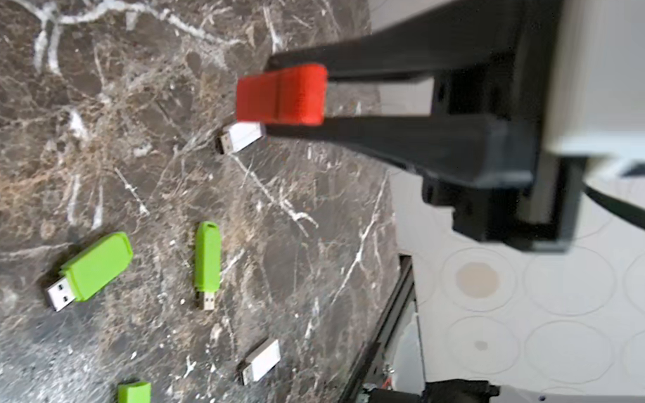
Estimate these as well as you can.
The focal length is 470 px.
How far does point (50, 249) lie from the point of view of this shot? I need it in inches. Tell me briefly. Looking through the camera, point (50, 249) is about 7.8 inches away.
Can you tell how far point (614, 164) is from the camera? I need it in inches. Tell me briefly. The range from the camera to point (614, 164) is 4.9 inches.
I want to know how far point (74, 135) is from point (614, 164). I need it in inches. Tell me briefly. A string stretched from point (74, 135) to point (614, 164) would measure 8.2 inches.
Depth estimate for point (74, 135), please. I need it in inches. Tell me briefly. From the viewpoint of this photo, point (74, 135) is 8.6 inches away.
